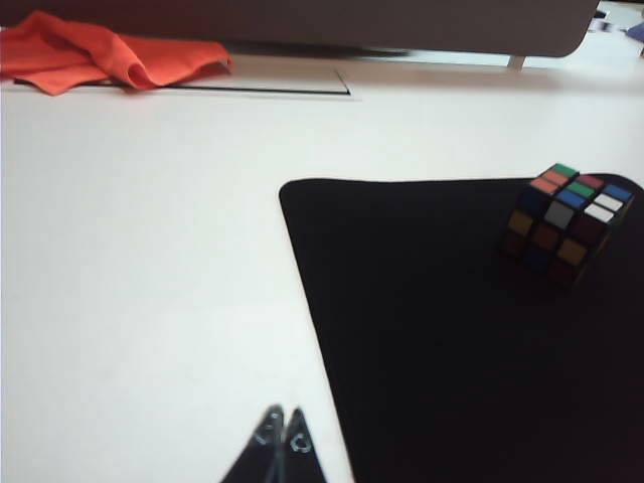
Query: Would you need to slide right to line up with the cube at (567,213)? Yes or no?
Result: Yes
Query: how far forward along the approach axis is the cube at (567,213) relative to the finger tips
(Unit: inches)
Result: Roughly 8.1 in
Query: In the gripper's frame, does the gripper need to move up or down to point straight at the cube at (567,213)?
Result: Down
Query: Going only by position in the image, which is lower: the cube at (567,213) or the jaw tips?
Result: The jaw tips
